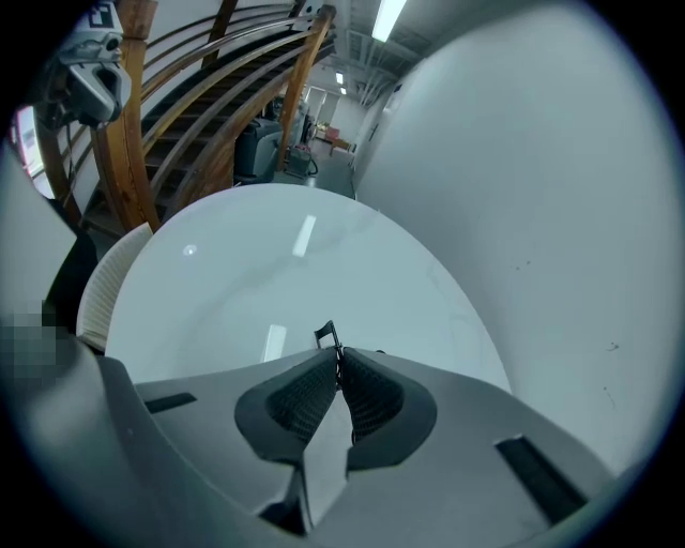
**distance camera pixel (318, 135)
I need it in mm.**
3770 mm.

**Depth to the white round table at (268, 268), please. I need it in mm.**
190 mm.

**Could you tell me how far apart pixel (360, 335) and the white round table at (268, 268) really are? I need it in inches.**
5.4 in.

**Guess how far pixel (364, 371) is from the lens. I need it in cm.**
8.7 cm.

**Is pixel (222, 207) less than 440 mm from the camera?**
Yes.

